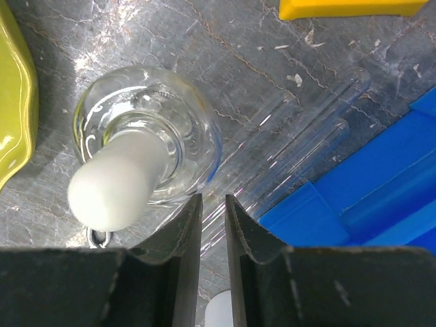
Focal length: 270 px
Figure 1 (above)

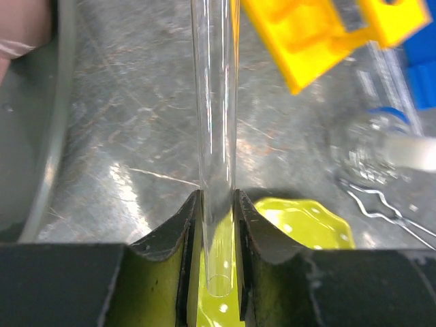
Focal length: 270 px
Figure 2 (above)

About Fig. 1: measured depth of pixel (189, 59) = 165 mm
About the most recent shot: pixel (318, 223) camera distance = 293 mm
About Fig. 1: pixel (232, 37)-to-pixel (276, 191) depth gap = 44 mm
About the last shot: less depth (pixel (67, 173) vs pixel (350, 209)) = Pixel (67, 173)
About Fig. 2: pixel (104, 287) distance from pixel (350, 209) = 328 mm
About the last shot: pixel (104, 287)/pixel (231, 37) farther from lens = Pixel (231, 37)
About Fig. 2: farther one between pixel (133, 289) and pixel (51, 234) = Pixel (51, 234)
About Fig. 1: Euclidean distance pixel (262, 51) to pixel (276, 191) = 101 mm
